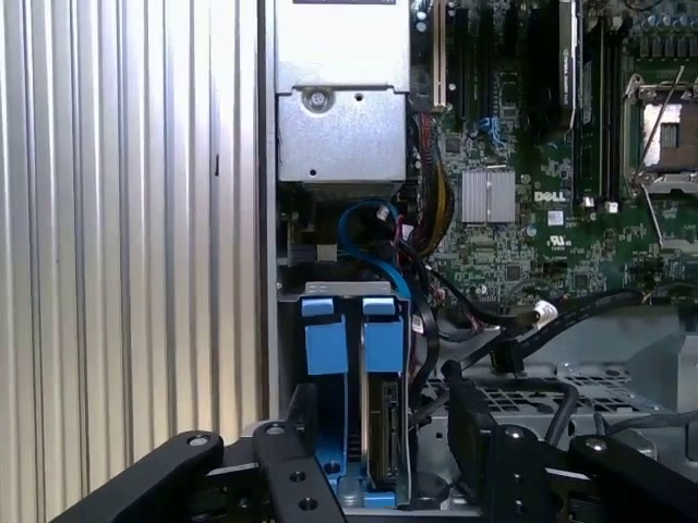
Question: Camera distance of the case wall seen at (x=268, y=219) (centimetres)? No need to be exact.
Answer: Somewhere near 21 centimetres.

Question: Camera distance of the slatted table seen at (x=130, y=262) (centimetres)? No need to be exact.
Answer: Somewhere near 37 centimetres.

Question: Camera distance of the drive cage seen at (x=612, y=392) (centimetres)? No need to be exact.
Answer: Somewhere near 33 centimetres.

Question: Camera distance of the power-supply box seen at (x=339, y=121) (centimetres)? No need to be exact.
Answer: Somewhere near 21 centimetres.

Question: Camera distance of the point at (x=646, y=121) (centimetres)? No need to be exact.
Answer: Somewhere near 35 centimetres.

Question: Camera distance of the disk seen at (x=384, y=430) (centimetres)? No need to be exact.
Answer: Somewhere near 23 centimetres.

